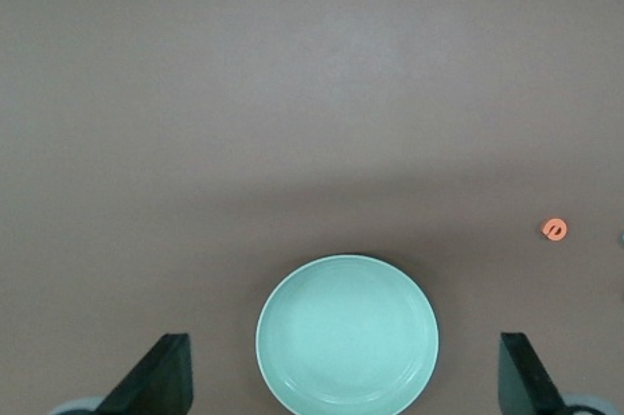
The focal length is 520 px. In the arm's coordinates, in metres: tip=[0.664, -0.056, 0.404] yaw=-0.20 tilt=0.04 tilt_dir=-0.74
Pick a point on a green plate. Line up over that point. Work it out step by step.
Green plate: pixel (346, 333)
Spot straight below the gripper: (357, 164)
Gap right in the picture: about -0.017 m
Gap up in the picture: about -0.189 m
Picture right, in the arm's axes = (cos(yaw), sin(yaw)) = (cos(-0.20), sin(-0.20)) = (0.980, -0.199)
Picture up, in the arm's axes = (-sin(yaw), cos(yaw)) = (0.199, 0.980)
Move = gap right * picture right + gap up * picture up = -0.017 * (0.980, -0.199) + (-0.189) * (0.199, 0.980) = (-0.054, -0.182) m
Goal = tip + move = (0.664, -0.056) + (-0.054, -0.182) = (0.610, -0.238) m
Length of the move = sqrt((-0.054)^2 + (-0.182)^2) = 0.190 m
Lined up before the move (within 0.02 m)? 0.190 >= 0.02, so no
